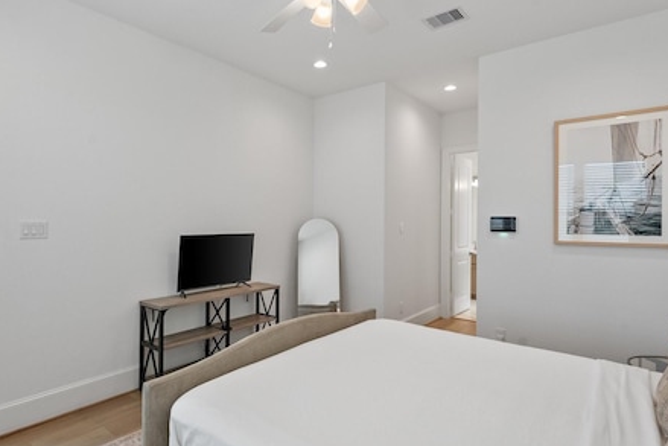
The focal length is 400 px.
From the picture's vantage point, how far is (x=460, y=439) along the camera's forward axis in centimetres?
135

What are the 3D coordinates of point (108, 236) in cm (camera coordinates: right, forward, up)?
(-169, 282, -10)

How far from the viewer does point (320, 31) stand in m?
3.15

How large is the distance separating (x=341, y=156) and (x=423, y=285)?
1.95m

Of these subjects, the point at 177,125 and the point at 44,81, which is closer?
the point at 44,81

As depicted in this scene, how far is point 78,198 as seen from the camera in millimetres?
2634

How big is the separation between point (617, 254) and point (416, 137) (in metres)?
2.46

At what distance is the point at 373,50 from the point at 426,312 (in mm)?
3240

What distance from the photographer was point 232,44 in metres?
3.32

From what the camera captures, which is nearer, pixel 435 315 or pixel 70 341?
pixel 70 341

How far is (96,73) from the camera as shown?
272 cm

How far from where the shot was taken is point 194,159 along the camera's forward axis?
3.44m

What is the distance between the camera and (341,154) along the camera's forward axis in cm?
465

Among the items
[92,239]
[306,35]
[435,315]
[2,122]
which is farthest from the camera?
[435,315]

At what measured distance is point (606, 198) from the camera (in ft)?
10.7

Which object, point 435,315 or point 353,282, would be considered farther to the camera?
point 435,315

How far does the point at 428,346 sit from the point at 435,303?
3377 millimetres

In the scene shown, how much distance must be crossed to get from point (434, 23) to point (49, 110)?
9.20ft

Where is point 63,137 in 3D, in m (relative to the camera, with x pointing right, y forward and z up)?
(-1.85, 2.54, 0.58)

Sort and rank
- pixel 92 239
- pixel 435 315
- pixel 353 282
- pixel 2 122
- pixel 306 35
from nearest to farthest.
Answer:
1. pixel 2 122
2. pixel 92 239
3. pixel 306 35
4. pixel 353 282
5. pixel 435 315

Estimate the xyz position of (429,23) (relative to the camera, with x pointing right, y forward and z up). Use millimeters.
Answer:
(694, 3108, 1490)

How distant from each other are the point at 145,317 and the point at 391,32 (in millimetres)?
2974

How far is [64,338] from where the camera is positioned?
2.57m
